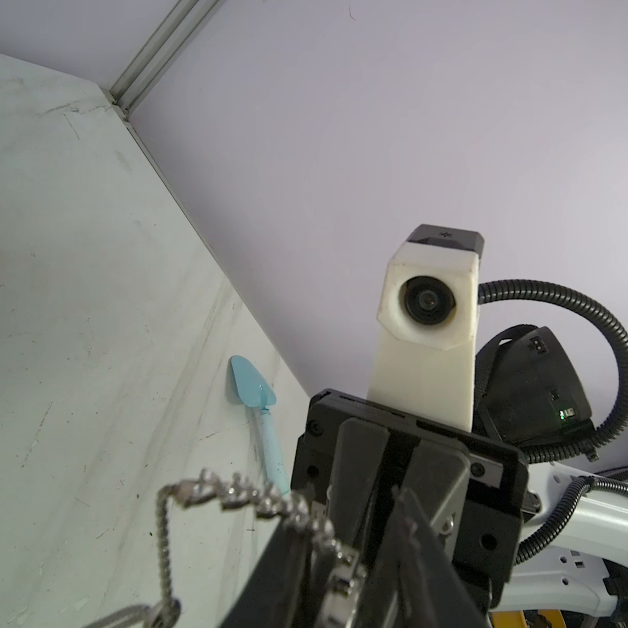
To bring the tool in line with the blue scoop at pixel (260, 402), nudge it left.
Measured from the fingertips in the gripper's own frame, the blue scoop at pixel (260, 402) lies 13.9 cm left, 25.2 cm down and 33.4 cm forward.
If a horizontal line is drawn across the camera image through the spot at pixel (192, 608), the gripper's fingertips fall above it.
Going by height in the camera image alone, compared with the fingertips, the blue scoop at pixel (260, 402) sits higher.
